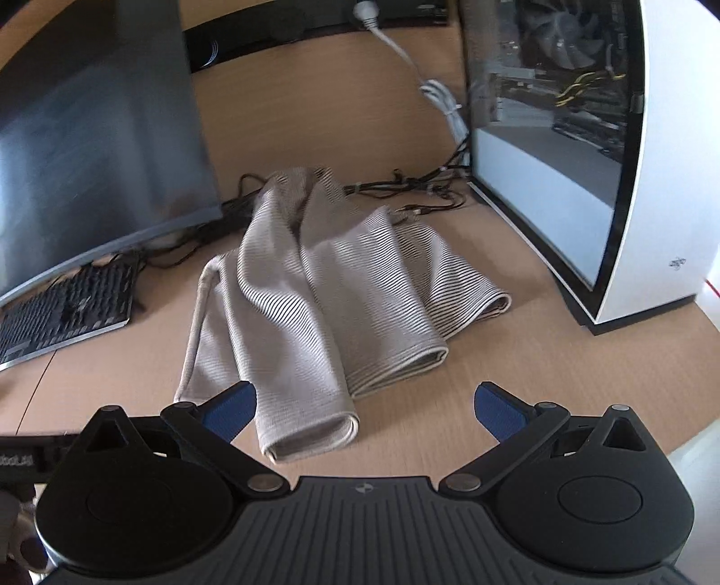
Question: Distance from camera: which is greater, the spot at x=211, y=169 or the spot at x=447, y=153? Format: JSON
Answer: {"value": "spot at x=447, y=153"}

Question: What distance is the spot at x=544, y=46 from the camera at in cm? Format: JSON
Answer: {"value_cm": 22.4}

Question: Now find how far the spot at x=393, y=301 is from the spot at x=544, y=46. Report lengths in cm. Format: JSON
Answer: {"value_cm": 31.4}

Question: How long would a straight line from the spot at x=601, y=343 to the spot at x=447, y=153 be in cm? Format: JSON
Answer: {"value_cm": 42.1}

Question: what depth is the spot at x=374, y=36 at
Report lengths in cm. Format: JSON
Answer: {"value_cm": 40.5}

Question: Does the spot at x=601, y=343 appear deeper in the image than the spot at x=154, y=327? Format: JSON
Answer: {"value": false}

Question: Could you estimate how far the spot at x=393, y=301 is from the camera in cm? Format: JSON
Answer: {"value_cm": 33.2}

